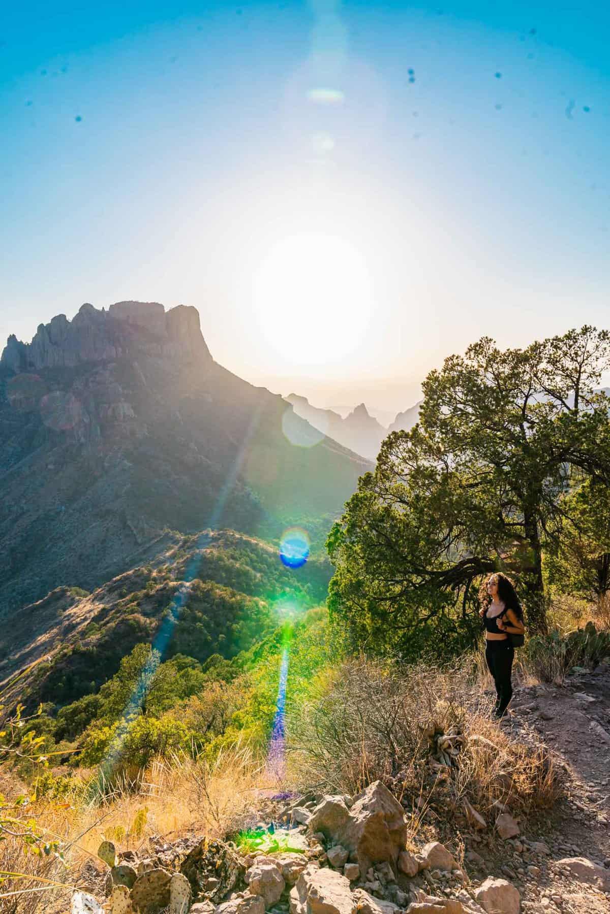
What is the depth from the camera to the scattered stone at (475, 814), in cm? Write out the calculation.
Opposite edges: (462, 801), (486, 827)
True size parallel to the image plane ~ 23.8 cm
Apparent size = sqrt((486 - 462)**2 + (827 - 801)**2) = 35 px
Focal length ~ 440 px
Distance = focal length * true size / apparent size = 440 * 23.8 / 35 = 299.2 cm
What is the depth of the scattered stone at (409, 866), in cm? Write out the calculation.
Opposite edges: (408, 851), (408, 877)
True size parallel to the image plane ~ 14.6 cm
Apparent size = 877 - 851 = 26 px
Distance = focal length * true size / apparent size = 440 * 14.6 / 26 = 247.1 cm
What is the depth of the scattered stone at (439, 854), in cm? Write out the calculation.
Opposite edges: (422, 857), (454, 857)
True size parallel to the image plane ~ 18.6 cm
Apparent size = 454 - 422 = 32 px
Distance = focal length * true size / apparent size = 440 * 18.6 / 32 = 255.8 cm
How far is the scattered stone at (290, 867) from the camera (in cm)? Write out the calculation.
Opposite edges: (292, 853), (292, 885)
True size parallel to the image plane ~ 17.6 cm
Apparent size = 885 - 853 = 32 px
Distance = focal length * true size / apparent size = 440 * 17.6 / 32 = 242.0 cm
